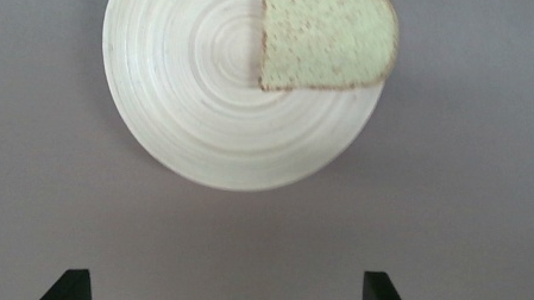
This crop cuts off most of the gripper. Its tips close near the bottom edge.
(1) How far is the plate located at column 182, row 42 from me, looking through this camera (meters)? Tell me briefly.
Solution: Looks like 0.495 meters.
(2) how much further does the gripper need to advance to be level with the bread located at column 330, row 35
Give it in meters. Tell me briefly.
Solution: Roughly 0.335 meters ahead of the tips.
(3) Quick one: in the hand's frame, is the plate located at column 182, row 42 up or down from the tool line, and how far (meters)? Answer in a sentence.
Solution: That's 0.120 meters up, gripper frame.
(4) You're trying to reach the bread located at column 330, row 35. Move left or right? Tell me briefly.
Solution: Right!
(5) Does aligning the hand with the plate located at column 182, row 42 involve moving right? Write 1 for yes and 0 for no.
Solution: 0
